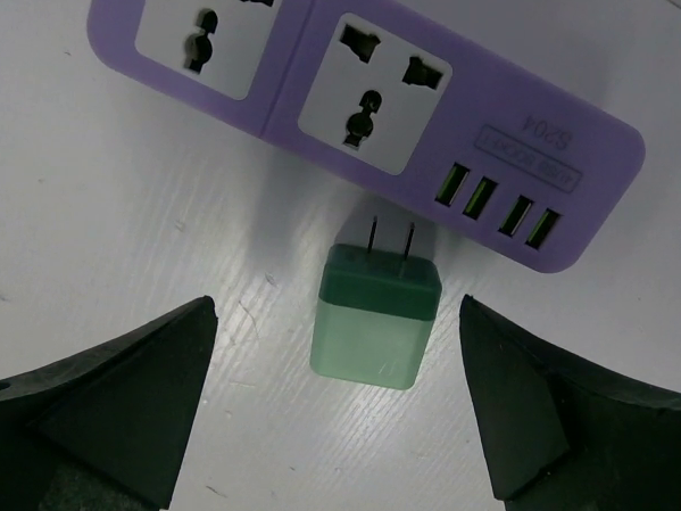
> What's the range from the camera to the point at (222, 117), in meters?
Roughly 0.128 m.
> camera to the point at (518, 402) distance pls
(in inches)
Somewhere near 3.7 in.
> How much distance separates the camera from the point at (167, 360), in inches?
Around 4.4 in.
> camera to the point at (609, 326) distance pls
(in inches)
Roughly 6.9 in.
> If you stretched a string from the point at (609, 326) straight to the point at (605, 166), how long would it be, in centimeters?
My estimate is 8.0 cm.
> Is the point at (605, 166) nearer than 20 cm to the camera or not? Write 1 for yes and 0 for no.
1
